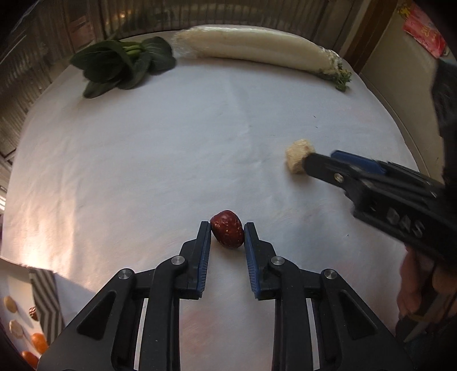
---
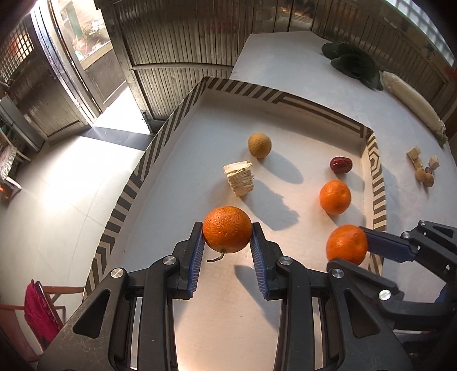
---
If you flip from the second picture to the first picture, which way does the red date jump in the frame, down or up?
down

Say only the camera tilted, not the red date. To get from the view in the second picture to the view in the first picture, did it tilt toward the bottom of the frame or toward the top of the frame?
toward the top of the frame

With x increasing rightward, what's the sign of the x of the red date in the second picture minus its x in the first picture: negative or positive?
positive

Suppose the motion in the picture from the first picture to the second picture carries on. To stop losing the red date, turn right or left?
right

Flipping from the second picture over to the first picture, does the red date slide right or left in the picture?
left

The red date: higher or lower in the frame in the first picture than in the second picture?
lower

